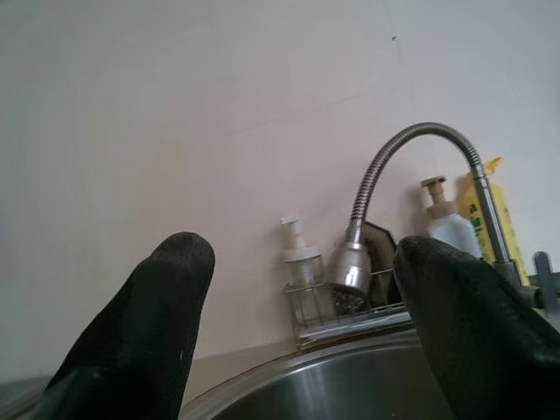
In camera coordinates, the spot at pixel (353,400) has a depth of 0.44 metres.
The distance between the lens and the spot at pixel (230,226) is 0.58 metres.
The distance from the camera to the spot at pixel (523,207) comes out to 0.52 metres.
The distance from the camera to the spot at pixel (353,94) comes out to 0.56 metres.
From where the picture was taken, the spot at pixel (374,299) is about 0.49 metres away.
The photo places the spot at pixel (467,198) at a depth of 0.48 metres.
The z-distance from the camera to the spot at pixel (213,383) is 0.43 metres.
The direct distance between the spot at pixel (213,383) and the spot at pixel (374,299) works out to 0.23 metres.
